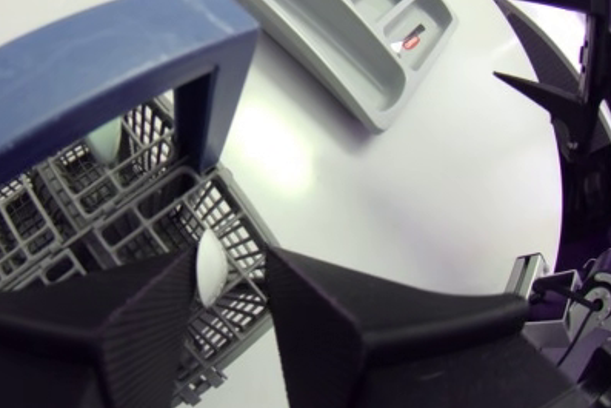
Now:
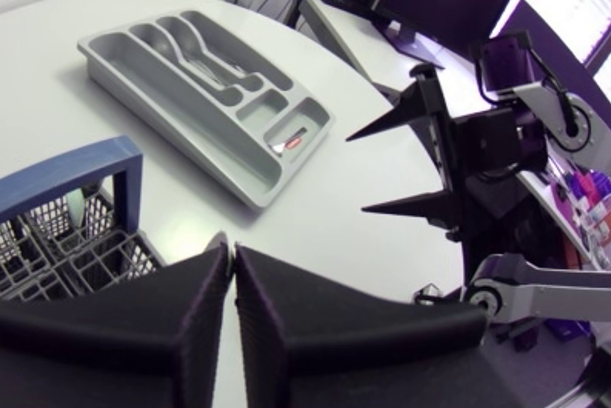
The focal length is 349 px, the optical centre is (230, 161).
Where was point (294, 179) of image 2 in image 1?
[416, 91]
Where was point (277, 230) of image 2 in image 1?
[391, 161]
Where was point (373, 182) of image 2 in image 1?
[492, 107]
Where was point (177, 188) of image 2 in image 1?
[270, 92]
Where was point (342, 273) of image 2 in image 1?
[457, 224]
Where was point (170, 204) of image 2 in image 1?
[260, 112]
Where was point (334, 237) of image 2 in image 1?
[453, 175]
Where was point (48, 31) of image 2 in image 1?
out of view
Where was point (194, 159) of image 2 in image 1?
[294, 52]
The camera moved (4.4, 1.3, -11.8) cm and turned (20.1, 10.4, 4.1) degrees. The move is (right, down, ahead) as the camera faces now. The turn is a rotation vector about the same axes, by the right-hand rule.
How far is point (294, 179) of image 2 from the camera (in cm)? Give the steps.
In image 1: (416, 91)
Lens distortion: too large to triangulate
Depth ~ 51.1 cm
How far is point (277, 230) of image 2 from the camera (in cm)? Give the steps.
In image 1: (391, 161)
Lens distortion: too large to triangulate
Depth ~ 43.9 cm
